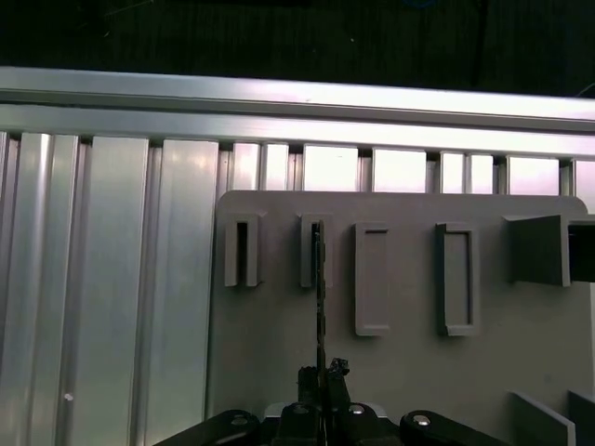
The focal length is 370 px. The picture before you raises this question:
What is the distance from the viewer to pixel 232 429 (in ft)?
0.330

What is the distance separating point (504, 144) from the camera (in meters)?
0.213

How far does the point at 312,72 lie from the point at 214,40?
0.284 m

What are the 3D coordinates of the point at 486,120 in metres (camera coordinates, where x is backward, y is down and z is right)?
(-0.214, -0.063, 0.112)

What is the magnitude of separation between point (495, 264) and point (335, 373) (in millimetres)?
114

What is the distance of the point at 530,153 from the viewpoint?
214 mm

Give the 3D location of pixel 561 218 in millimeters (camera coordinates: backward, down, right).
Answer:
(-167, -4, 122)

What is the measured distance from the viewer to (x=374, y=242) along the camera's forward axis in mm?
192

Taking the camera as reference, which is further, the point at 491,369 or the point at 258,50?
the point at 258,50

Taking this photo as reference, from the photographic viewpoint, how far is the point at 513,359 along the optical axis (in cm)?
20.0

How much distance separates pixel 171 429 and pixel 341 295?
118 millimetres

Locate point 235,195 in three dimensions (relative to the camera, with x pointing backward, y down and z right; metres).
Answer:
(-0.200, -0.018, -0.033)

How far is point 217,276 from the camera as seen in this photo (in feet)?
0.659

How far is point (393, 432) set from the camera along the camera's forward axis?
108mm

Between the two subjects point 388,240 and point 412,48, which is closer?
point 388,240

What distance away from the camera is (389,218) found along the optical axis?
0.202 m

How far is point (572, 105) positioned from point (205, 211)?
0.730 ft

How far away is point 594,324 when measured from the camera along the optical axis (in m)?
0.207

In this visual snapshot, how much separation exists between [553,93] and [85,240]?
1.276 m

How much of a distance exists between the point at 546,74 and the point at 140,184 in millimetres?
1252
